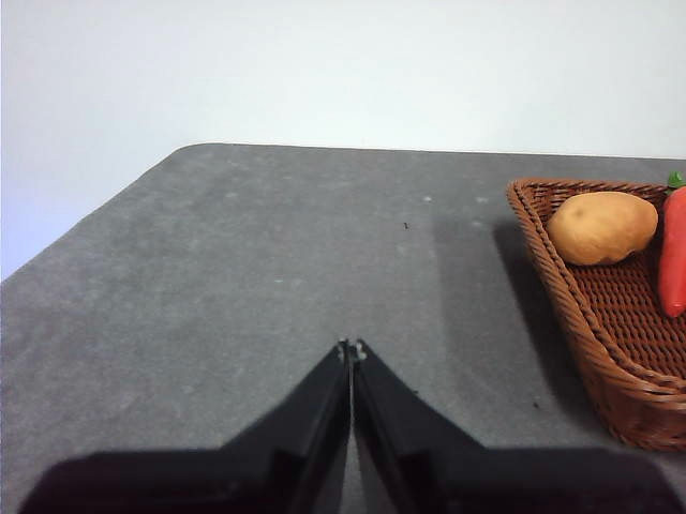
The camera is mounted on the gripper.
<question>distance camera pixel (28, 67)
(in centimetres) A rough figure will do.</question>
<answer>I'd say 71 cm.</answer>
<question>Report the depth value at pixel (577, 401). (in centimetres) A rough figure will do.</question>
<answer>Depth: 30 cm.</answer>
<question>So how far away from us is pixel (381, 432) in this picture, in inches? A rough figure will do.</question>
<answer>Roughly 3 in.</answer>
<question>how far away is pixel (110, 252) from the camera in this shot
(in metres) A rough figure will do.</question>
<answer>Approximately 0.44 m.</answer>
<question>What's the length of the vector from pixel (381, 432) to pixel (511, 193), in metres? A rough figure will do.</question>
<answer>Around 0.39 m, point to point.</answer>
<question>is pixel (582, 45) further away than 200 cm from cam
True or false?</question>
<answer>false</answer>
